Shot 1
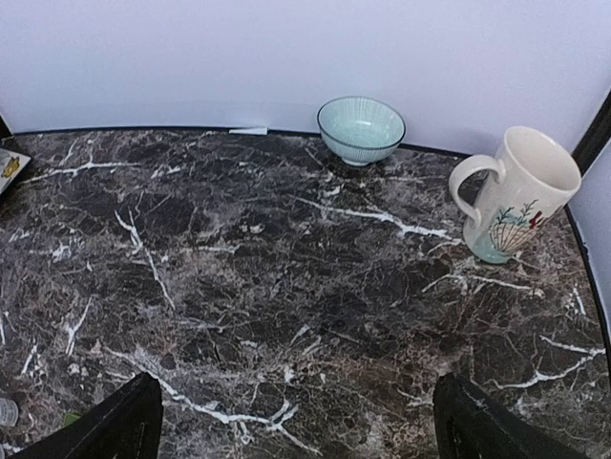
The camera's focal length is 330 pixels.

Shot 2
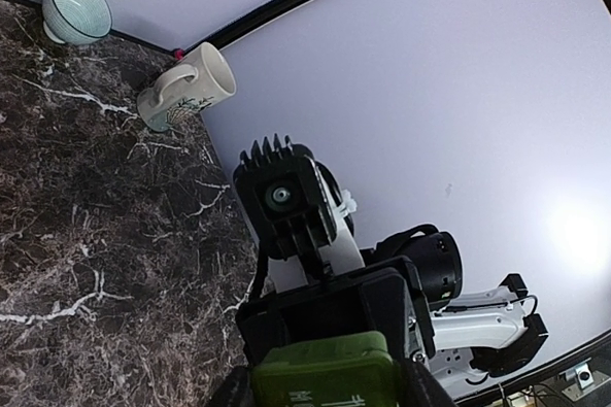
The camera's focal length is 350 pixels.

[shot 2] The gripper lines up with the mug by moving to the left.
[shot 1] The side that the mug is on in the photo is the right.
